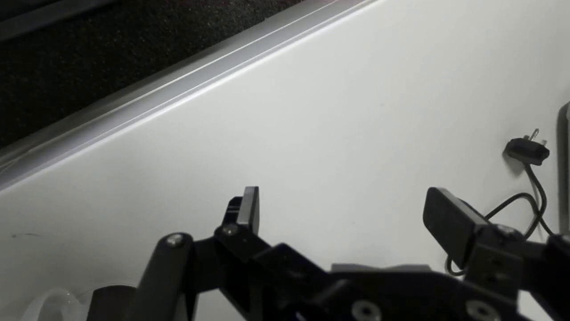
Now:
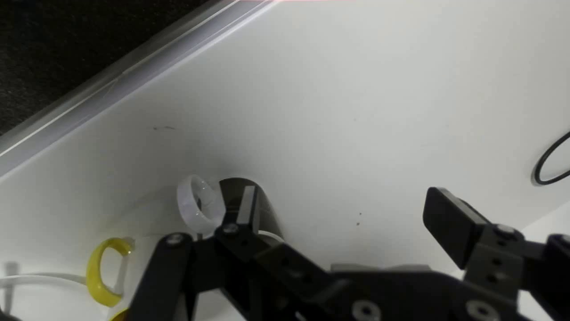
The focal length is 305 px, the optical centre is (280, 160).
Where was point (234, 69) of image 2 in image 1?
[105, 174]
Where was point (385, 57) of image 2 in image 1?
[274, 162]
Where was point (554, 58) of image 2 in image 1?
[440, 162]
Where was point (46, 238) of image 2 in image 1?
out of view
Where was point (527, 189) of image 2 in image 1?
hidden
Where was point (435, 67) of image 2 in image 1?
[327, 171]
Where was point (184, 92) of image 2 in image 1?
[44, 197]
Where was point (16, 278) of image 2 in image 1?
out of view
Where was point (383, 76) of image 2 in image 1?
[274, 179]
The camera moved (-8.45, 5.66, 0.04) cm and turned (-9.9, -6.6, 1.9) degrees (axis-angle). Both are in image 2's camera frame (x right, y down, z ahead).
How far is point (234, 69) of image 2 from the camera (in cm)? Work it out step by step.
Same point in image 1: (105, 174)
Lens distortion: small
Without the rotation = (105, 174) rotated by (9.9, 6.6, -1.9) degrees = (148, 127)
Disparity in x = 148 − 234 = -86 px
Pixels from centre = 148 − 280 = -132 px
Depth = (focal length × move right − pixels from centre × move ahead) / disparity = (305 × (-8.45) − (-132) × 0.04) / (-86) = (-2577.25 − (-5.28)) / (-86) = -2571.97 / (-86) = 29.9 cm
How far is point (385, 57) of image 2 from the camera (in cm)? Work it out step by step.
Same point in image 1: (274, 162)
Lens distortion: small
Without the rotation = (274, 162) rotated by (9.9, 6.6, -1.9) degrees = (309, 108)
Disparity in x = 309 − 385 = -76 px
Pixels from centre = 309 − 280 = 29 px
Depth = (focal length × move right − pixels from centre × move ahead) / disparity = (305 × (-8.45) − 29 × 0.04) / (-76) = (-2577.25 − 1.16) / (-76) = -2578.41 / (-76) = 33.9 cm
